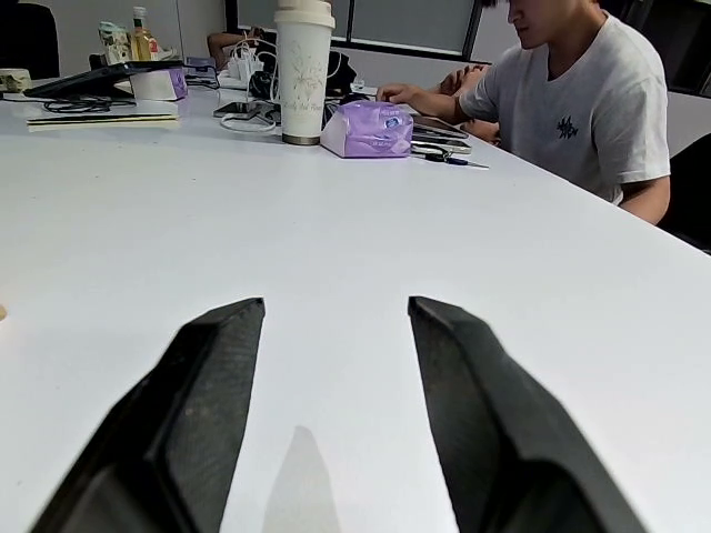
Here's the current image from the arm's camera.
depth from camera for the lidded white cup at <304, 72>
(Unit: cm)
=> 48.0
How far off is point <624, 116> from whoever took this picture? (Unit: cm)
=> 64.2
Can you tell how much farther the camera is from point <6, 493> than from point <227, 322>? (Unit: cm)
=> 2.6
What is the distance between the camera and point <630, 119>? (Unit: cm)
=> 63.8
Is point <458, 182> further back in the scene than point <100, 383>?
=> Yes
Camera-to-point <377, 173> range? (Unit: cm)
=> 44.4
